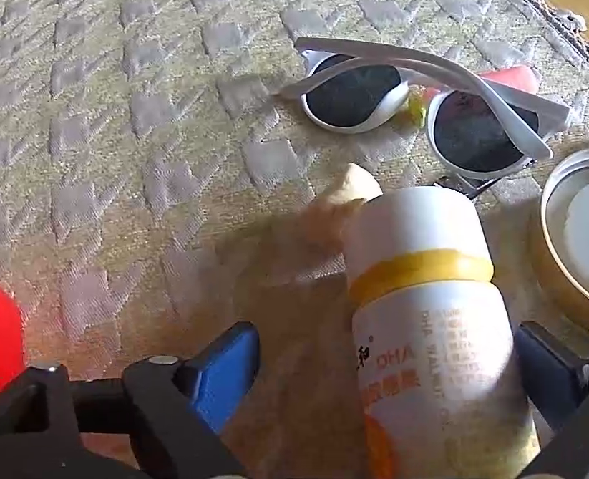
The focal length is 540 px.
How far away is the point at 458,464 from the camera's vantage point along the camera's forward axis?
0.105 m

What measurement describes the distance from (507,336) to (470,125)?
9.8 cm

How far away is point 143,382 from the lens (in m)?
0.092

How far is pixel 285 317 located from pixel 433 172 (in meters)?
0.083

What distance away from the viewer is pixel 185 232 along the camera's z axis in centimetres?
20.2

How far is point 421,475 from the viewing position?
10.8 cm

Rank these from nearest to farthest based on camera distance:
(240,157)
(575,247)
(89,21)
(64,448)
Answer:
(64,448) < (575,247) < (240,157) < (89,21)

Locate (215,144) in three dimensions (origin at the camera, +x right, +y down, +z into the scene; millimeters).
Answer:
(-34, -40, 225)

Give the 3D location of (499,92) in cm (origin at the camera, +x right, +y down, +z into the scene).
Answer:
(7.3, -5.4, 18.0)

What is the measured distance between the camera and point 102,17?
284mm

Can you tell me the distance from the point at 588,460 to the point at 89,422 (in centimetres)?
8.2

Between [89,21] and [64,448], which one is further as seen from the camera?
[89,21]

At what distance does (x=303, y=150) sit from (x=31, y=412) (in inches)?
6.21

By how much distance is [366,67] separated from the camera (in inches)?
8.38

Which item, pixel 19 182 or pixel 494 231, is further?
pixel 19 182

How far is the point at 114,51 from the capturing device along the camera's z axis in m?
0.266

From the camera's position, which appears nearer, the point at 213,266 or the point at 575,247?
the point at 575,247

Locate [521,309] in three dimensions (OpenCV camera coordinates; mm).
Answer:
(78, 25, 173)

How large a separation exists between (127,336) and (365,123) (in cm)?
12.4

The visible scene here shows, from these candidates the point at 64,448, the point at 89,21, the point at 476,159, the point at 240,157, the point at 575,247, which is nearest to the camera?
the point at 64,448

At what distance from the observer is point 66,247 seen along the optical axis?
0.668ft

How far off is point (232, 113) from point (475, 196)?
11.1 centimetres

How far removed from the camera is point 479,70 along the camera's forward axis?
238 mm
